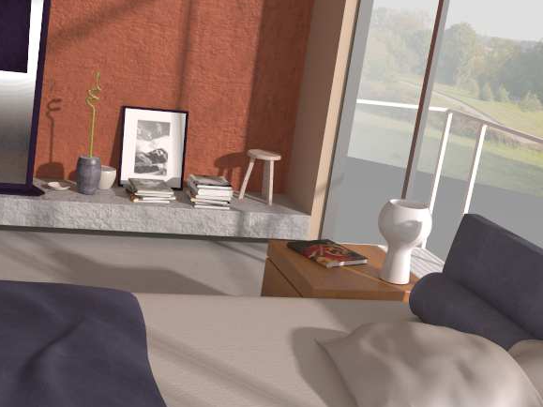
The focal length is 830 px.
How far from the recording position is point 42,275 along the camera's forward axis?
4618 millimetres

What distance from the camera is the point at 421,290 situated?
10.2ft

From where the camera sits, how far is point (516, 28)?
830 inches

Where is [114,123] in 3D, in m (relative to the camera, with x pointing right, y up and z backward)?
(-1.08, 0.55, -5.70)

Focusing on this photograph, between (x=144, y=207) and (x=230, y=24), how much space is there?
1.43 m

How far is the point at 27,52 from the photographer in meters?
4.99

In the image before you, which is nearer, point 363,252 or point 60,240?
point 363,252

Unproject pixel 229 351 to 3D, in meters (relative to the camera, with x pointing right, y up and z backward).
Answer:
(-0.14, -0.47, -2.64)

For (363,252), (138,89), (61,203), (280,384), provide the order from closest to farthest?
(280,384), (363,252), (61,203), (138,89)

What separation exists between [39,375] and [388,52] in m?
21.0

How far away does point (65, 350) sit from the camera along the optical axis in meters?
2.39

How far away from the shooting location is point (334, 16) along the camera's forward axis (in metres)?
5.52

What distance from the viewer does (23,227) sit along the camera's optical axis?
17.7 feet

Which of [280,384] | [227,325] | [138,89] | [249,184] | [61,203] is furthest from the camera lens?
[249,184]

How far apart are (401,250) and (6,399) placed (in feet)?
6.34

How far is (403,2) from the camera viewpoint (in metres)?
22.0

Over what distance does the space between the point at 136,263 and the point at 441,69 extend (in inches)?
711

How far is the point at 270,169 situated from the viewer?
227 inches

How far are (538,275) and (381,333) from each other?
596mm

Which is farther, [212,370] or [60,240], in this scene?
[60,240]

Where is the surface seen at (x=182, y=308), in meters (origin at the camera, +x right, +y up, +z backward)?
(-0.32, -0.37, -2.93)

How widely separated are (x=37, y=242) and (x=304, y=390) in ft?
10.3

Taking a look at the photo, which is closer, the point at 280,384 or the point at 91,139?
the point at 280,384
